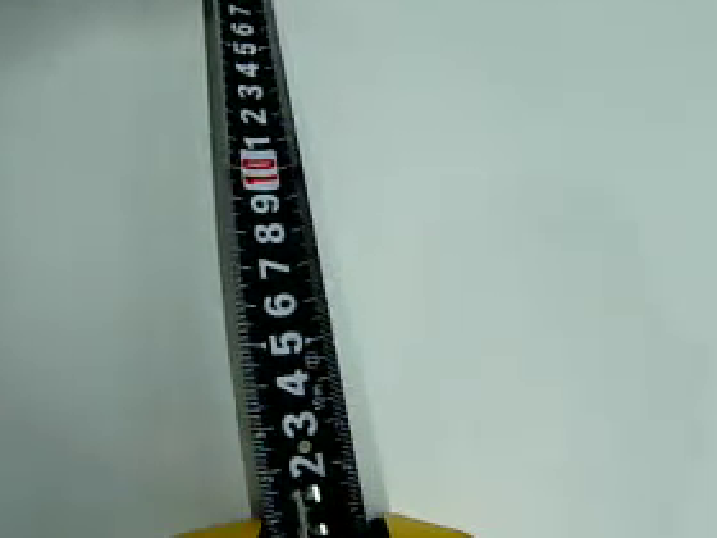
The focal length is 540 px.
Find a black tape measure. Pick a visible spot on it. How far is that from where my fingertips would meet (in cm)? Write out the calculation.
Where the fingertips would meet: pixel (339, 496), depth ≈ 12.5 cm
Black tape measure: pixel (293, 395), depth ≈ 11.9 cm
Ahead = object depth - fingertip depth = 11.9 - 12.5 = -0.6 cm
Right of the fingertips ≈ -1.1 cm
Down from the fingertips ≈ -2.8 cm
Total distance = √(ahead² + right² + down²) = √((-0.6)² + (-1.1)² + (-2.8)²) = 3.1 cm
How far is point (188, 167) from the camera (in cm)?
16.4
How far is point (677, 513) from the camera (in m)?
0.124
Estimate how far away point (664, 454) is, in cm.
13.0
